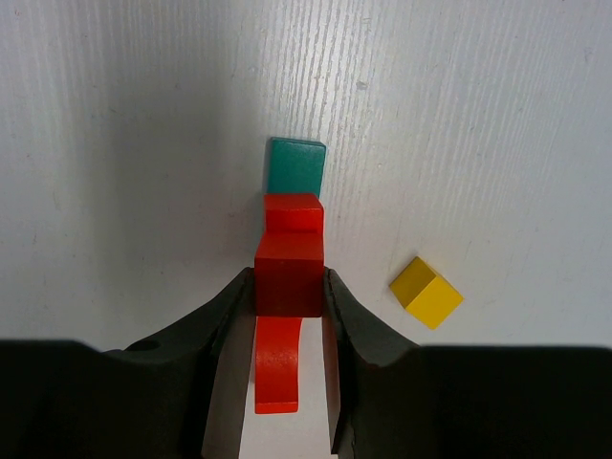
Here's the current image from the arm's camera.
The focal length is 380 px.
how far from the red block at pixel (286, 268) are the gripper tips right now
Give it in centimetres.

~1.3 centimetres.

